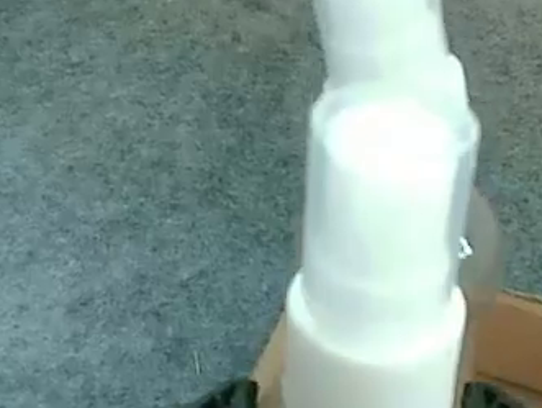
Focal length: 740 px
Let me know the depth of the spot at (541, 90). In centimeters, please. 27.3 cm or so.
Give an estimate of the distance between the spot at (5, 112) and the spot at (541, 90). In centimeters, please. That's roughly 19.7 cm.
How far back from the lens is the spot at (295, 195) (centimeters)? 25.4 cm or so.
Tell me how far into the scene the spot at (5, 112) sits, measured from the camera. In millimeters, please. Somewhere near 289 mm.
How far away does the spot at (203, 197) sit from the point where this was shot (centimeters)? 25.8 cm, roughly.
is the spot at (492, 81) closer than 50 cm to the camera Yes
